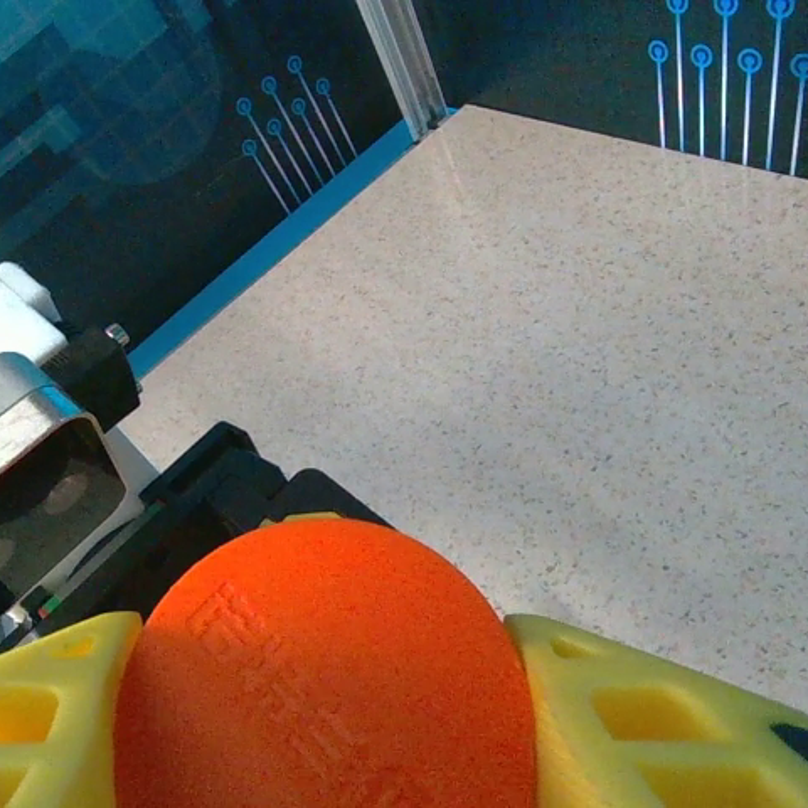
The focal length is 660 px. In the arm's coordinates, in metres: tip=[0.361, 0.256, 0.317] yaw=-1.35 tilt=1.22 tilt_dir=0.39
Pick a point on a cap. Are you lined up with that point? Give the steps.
Cap: pixel (324, 674)
Going straight down, the gripper lands at: (327, 655)
Gap right in the picture ≈ 0.006 m
Gap up in the picture ≈ -0.009 m
Picture right, in the arm's axes = (cos(yaw), sin(yaw)) = (cos(-1.35), sin(-1.35)) = (0.219, -0.976)
Picture up, in the arm's axes = (-sin(yaw), cos(yaw)) = (0.976, 0.219)
Move = gap right × picture right + gap up × picture up = 0.006 × (0.219, -0.976) + (-0.009) × (0.976, 0.219) = (-0.007, -0.008) m
Goal = tip + move = (0.361, 0.256) + (-0.007, -0.008) = (0.354, 0.248) m
Length of the move = √((-0.007)² + (-0.008)²) = 0.011 m
Lined up (within 0.02 m)? 0.011 < 0.02, so yes
